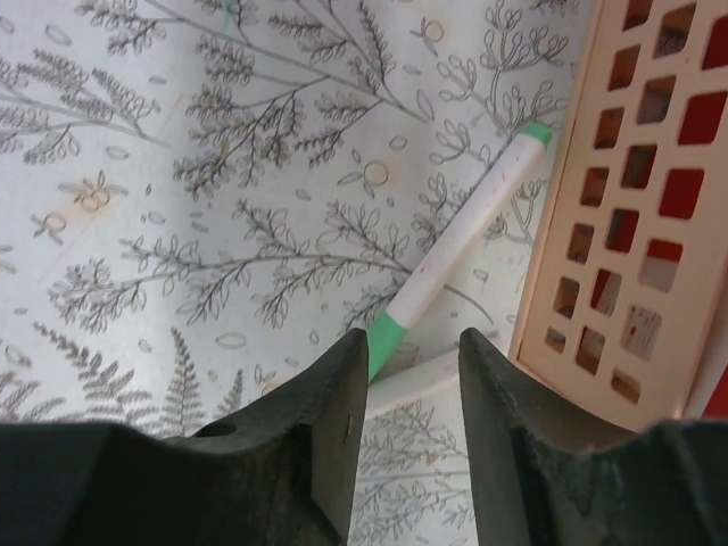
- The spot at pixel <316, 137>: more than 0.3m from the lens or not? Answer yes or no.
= no
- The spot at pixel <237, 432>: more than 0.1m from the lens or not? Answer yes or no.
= no
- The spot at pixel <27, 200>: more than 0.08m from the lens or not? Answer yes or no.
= yes
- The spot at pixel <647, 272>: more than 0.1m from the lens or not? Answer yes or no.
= yes
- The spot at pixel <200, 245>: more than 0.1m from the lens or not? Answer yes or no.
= yes
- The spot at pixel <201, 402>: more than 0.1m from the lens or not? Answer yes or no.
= yes
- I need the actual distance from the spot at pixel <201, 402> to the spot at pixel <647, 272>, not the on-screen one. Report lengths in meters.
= 0.162
